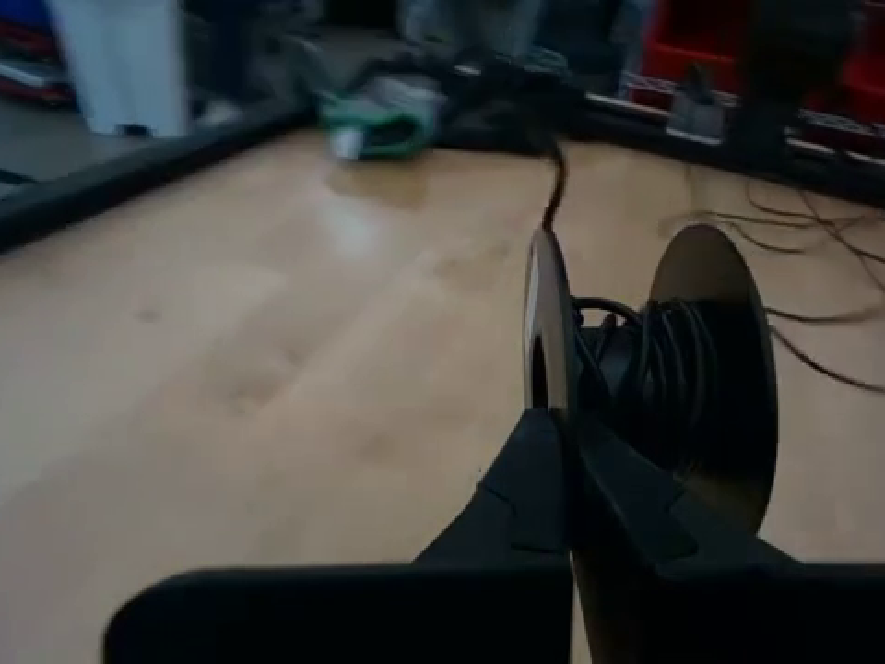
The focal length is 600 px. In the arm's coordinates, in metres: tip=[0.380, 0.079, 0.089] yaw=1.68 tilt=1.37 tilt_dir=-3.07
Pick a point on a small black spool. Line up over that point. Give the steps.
Small black spool: at (649, 371)
Spot straight below the gripper: (569, 440)
Gap right in the image ≈ 0.018 m
Gap up in the image ≈ 0.021 m
Image right, in the arm's axes = (cos(yaw), sin(yaw)) = (cos(1.68), sin(1.68)) = (-0.109, 0.994)
Image up, in the arm's axes = (-sin(yaw), cos(yaw)) = (-0.994, -0.109)
Move = gap right · image right + gap up · image up = 0.018 · (-0.109, 0.994) + 0.021 · (-0.994, -0.109) = (-0.023, 0.016) m
Goal = tip + move = (0.380, 0.079) + (-0.023, 0.016) = (0.357, 0.095) m
Length of the move = √((-0.023)² + 0.016²) = 0.028 m
Lined up already (within 0.02 m)? 0.028 ≥ 0.02, so no
